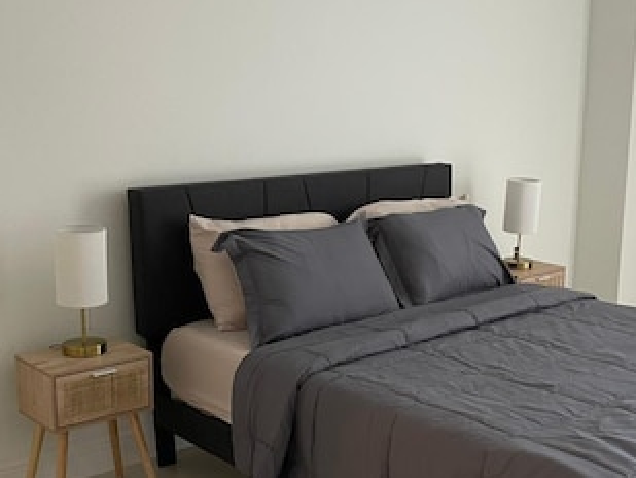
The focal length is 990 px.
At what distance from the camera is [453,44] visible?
4835 millimetres

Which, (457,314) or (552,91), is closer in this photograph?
(457,314)

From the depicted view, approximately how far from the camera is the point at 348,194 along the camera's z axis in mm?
4341

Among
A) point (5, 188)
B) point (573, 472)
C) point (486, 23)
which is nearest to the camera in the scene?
point (573, 472)

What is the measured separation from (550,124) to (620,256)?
0.83 meters

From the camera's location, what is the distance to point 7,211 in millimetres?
3500

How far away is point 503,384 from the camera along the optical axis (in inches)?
119

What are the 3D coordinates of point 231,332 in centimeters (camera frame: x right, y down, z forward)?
(-31, 34, 366)

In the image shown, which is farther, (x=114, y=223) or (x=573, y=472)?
(x=114, y=223)

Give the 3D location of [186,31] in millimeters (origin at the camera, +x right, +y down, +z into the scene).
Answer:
(-496, -782, 3861)

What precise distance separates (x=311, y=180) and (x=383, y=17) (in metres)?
0.86

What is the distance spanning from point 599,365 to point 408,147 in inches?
71.2

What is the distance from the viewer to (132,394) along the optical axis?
11.2 ft

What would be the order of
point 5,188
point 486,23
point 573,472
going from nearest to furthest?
point 573,472
point 5,188
point 486,23

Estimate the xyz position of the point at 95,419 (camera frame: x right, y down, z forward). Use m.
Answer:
(-0.74, 0.61, 3.37)

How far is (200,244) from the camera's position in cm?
373

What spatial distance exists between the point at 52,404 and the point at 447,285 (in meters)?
1.60

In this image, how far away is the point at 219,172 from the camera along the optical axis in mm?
4026

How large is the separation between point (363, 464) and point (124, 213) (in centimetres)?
147

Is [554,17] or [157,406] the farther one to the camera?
[554,17]

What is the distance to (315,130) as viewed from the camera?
4.33m

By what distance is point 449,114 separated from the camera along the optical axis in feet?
16.0

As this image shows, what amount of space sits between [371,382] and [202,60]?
5.15ft
